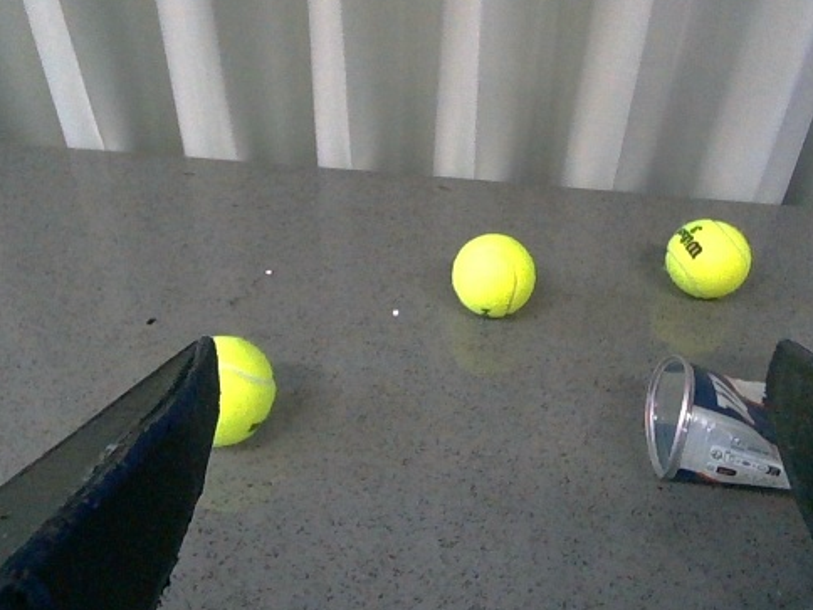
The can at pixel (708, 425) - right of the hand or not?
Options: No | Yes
Yes
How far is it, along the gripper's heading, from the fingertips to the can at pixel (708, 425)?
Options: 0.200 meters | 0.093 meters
0.200 meters
